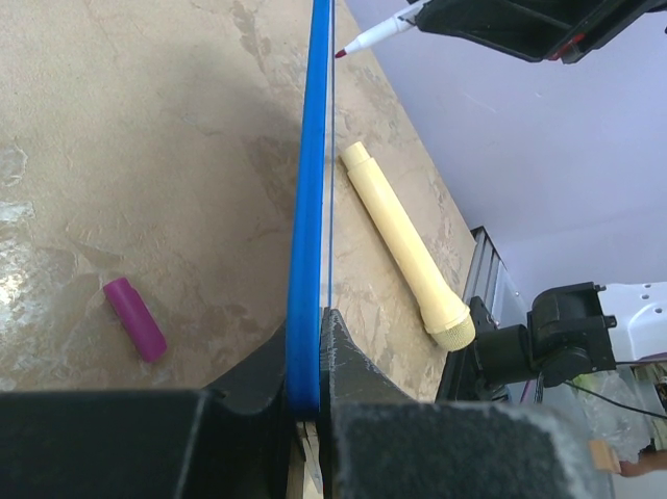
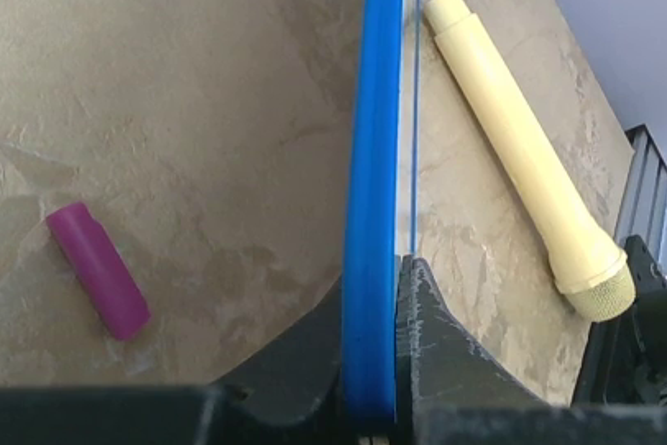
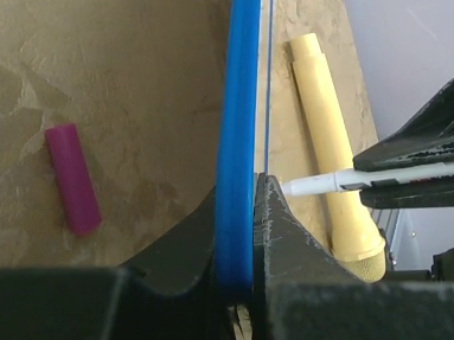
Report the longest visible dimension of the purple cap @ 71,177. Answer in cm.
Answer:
Along its longest axis, the purple cap @ 71,177 measures 4 cm.
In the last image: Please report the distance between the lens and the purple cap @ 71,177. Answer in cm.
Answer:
The depth of the purple cap @ 71,177 is 17 cm.
